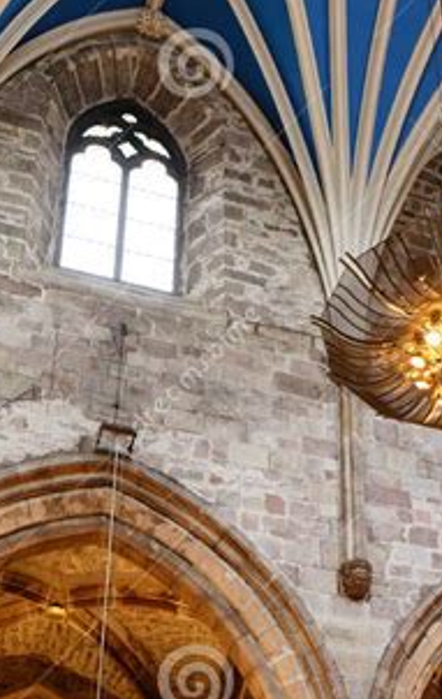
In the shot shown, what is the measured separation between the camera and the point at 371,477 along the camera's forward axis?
10.5 metres

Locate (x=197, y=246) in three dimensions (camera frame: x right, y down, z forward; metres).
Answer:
(-0.20, -0.91, 11.91)

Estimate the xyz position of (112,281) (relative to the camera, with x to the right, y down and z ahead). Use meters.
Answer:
(-0.91, -0.56, 11.22)

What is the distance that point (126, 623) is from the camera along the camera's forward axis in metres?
13.4

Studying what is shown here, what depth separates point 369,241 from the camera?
11862mm

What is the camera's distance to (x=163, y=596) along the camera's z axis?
493 inches

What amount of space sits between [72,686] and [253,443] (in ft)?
17.4

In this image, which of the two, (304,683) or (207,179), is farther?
(207,179)

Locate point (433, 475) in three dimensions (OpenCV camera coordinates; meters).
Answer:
(1.81, 1.06, 10.78)

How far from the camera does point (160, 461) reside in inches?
398

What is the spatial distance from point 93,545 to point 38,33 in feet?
16.7

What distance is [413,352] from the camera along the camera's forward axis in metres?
7.27

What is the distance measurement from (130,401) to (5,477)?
4.29 ft

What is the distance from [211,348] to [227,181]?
200 centimetres

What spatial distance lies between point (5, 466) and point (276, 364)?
261cm

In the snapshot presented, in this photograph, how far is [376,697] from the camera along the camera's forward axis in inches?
364

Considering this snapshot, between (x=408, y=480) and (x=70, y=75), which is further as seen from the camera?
(x=70, y=75)

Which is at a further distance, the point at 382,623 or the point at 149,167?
the point at 149,167

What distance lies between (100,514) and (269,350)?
2.22 metres

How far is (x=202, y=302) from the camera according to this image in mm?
11287

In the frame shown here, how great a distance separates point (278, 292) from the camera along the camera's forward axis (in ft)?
37.9
